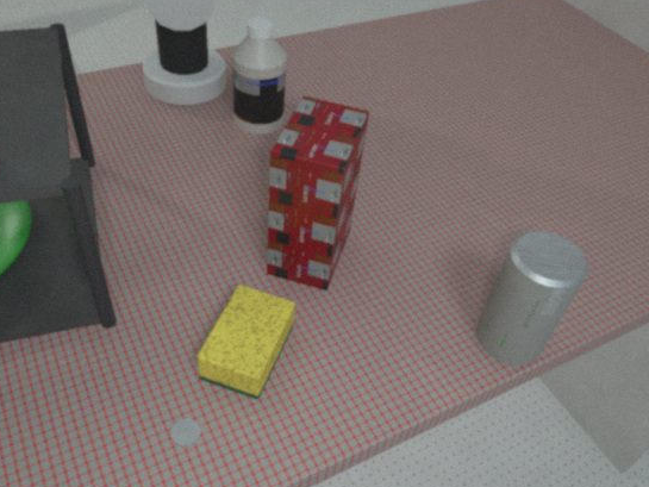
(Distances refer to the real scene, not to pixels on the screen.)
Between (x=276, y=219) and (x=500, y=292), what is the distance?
0.216 metres

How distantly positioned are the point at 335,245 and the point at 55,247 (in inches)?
11.39

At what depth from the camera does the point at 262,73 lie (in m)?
0.759

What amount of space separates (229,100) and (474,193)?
0.359 metres

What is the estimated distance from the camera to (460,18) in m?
1.107

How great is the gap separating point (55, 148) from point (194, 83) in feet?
1.196

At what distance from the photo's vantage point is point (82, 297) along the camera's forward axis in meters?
0.598

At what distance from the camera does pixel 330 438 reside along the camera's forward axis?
20.87 inches

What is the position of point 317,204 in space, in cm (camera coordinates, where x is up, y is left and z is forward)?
(3.5, 0.6, 56.5)

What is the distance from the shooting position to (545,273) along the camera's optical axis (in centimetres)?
51.9

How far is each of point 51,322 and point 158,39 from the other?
1.382 ft

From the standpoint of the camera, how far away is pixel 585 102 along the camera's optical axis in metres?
0.946

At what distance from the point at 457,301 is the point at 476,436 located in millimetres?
921

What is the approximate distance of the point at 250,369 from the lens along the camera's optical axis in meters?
0.528

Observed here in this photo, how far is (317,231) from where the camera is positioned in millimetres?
589

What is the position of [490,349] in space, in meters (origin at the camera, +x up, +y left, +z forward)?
(-0.101, -0.158, 0.597)

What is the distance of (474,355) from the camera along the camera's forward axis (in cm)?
60.4

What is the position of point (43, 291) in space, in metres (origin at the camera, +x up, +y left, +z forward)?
(-0.046, 0.272, 0.599)
